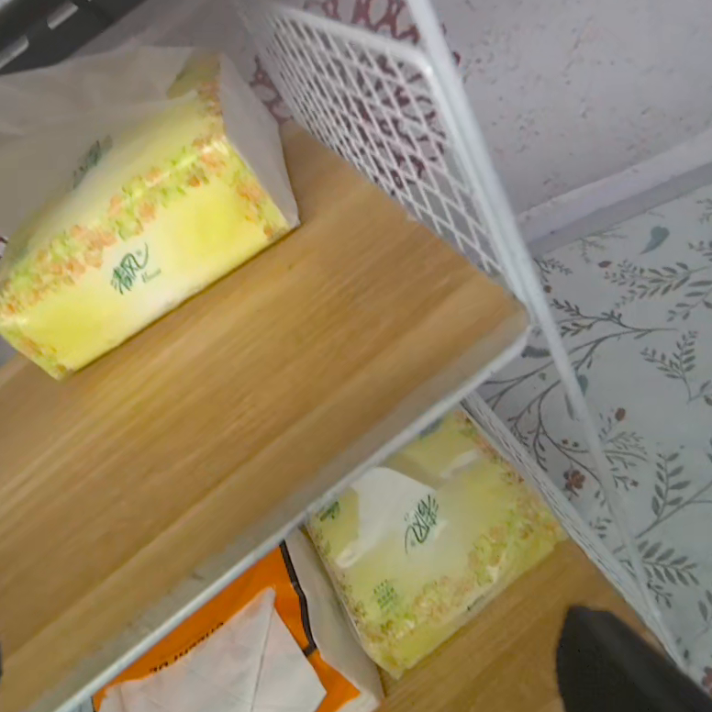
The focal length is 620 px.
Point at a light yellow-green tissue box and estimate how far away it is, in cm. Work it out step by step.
Pixel: (439, 525)
Opposite edges: (345, 605), (513, 469)
Size in the image = √((513 − 345)² + (605 − 469)²) = 216 px
Actual size ≈ 11.8 cm
Depth = focal length × actual size / size in the image = 620 × 11.8 / 216 = 33.9 cm
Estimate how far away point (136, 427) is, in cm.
22.9
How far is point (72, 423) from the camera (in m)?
0.255
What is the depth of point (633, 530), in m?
0.349
